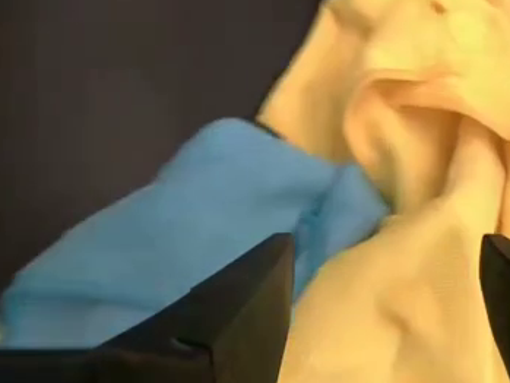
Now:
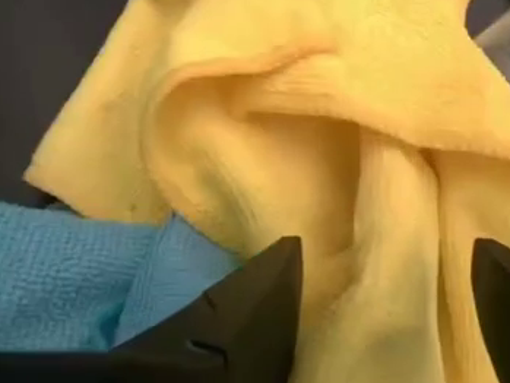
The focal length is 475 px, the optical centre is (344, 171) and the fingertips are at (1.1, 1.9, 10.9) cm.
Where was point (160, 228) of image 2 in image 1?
[343, 165]
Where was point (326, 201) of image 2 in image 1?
[433, 166]
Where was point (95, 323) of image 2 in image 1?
[305, 213]
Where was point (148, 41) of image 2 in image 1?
[333, 47]
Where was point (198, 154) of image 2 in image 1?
[368, 125]
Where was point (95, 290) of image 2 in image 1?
[308, 195]
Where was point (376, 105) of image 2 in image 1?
[482, 110]
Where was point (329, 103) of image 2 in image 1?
[452, 104]
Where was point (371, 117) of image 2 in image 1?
[478, 115]
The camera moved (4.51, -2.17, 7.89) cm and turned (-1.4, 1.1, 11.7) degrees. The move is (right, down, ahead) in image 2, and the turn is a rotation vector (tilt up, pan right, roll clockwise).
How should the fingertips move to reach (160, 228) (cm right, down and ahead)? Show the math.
Same point in image 1: (343, 165)
Lens distortion: small
With the camera's turn undone = (343, 165) rotated by (1.4, -1.1, -11.7) degrees = (332, 155)
Disparity in x = 332 - 160 = 172 px
Pixels from centre = 332 - 344 = -12 px
Depth = (focal length * move right - pixels from centre * move ahead) / disparity = (475 * 4.51 - (-12) * 7.89) / 172 = (2142.25 - (-94.68)) / 172 = 2236.93 / 172 = 13.0 cm
Right of the camera = (x - centre x) * depth / focal length = (160 - 344) * 13.0 / 475 = -5.0 cm
Down from the camera = (y - centre y) * depth / focal length = (228 - 171) * 13.0 / 475 = 1.6 cm
Offset = (right, down, depth) - fingertips = (-5.0, 1.6, 13.0) - (1.1, 1.9, 10.9) = (-6.1, -0.3, 2.1) cm
Is that point where the fingertips would close? no
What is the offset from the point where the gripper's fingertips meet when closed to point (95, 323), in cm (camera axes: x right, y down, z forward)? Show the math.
Same point in image 1: (305, 213)
Lens distortion: small
With the camera's turn undone = (305, 213) rotated by (1.4, -1.1, -11.7) degrees = (304, 209)
Disparity in x = 304 - 95 = 209 px
Pixels from centre = 304 - 344 = -40 px
Depth = (focal length * move right - pixels from centre * move ahead) / disparity = (475 * 4.51 - (-40) * 7.89) / 209 = (2142.25 - (-315.6)) / 209 = 2457.85 / 209 = 11.8 cm
Right of the camera = (x - centre x) * depth / focal length = (95 - 344) * 11.8 / 475 = -6.2 cm
Down from the camera = (y - centre y) * depth / focal length = (323 - 171) * 11.8 / 475 = 3.8 cm
Offset = (right, down, depth) - fingertips = (-6.2, 3.8, 11.8) - (1.1, 1.9, 10.9) = (-7.3, 1.9, 0.9) cm
Is that point where the fingertips would close? no
